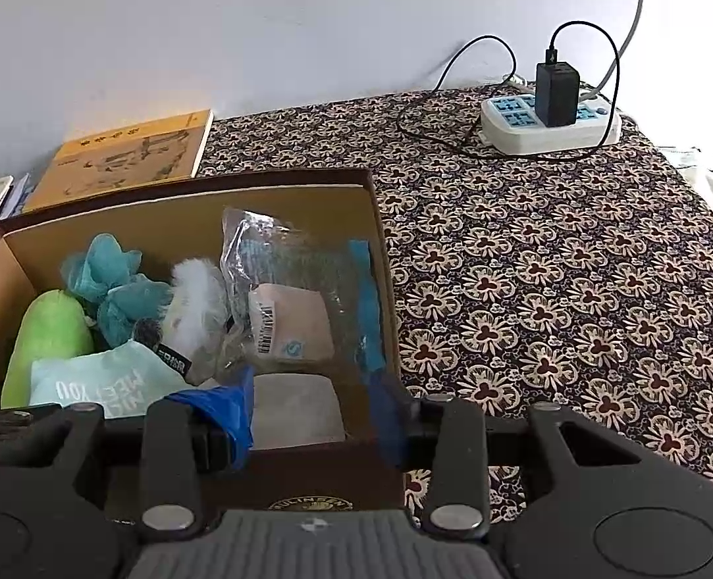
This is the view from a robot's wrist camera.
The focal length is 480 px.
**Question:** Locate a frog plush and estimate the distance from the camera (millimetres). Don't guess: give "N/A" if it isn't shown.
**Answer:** N/A

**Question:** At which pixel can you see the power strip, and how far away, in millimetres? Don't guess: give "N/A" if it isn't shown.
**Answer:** (546,130), 496mm

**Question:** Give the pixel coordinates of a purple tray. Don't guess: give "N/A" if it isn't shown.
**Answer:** N/A

